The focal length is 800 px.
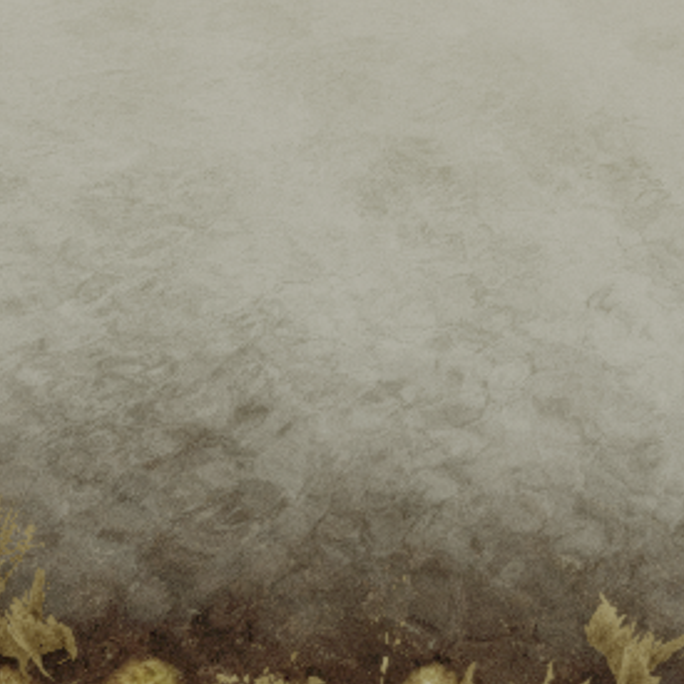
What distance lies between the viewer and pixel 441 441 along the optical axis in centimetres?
528

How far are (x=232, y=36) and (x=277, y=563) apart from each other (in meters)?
7.84

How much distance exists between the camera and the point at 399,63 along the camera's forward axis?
988 centimetres

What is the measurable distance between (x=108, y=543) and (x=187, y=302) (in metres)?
2.23

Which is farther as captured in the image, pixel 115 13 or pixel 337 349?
pixel 115 13

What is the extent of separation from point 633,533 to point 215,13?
354 inches

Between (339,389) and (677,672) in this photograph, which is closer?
(677,672)

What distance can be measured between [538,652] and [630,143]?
624cm

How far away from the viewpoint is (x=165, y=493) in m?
4.89

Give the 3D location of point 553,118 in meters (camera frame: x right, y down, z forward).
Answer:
(2.44, -2.57, 8.95)

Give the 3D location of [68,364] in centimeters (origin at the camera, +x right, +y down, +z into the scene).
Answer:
(-192, 15, 574)

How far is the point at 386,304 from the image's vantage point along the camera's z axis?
637 cm

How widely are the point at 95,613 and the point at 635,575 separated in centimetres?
298

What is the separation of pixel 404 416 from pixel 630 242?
3.14 meters

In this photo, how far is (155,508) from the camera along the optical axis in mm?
4800

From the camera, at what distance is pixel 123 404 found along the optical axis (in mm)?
5469

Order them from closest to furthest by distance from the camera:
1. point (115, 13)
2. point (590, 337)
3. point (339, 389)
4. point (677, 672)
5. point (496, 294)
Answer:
point (677, 672), point (339, 389), point (590, 337), point (496, 294), point (115, 13)

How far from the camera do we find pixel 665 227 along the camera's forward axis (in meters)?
7.36

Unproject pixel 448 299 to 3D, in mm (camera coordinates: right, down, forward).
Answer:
(883, -348, 6441)

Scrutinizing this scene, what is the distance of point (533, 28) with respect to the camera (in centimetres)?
1094

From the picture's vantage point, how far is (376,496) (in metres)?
4.91

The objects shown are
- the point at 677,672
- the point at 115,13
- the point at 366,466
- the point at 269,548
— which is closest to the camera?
the point at 677,672

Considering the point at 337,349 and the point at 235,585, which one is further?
the point at 337,349
